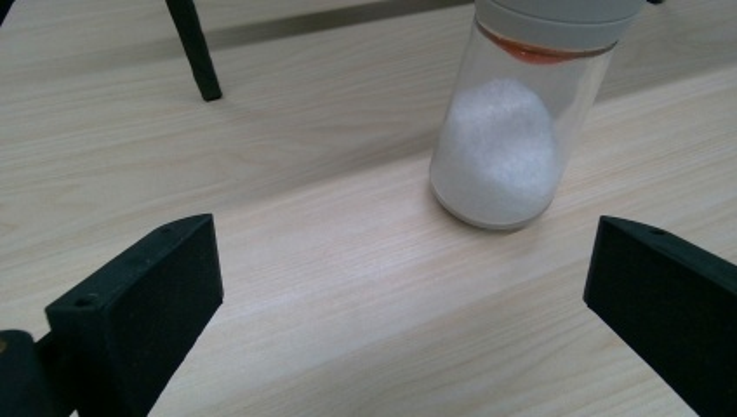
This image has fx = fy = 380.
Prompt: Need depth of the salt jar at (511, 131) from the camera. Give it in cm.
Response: around 18.8 centimetres

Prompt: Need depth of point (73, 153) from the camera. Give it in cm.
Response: around 26.1 centimetres

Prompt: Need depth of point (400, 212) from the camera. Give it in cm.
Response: around 23.4 centimetres

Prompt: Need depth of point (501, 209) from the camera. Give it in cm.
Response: around 21.3 centimetres

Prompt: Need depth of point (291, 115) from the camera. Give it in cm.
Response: around 28.7 centimetres

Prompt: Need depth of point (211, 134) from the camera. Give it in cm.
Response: around 27.3 centimetres

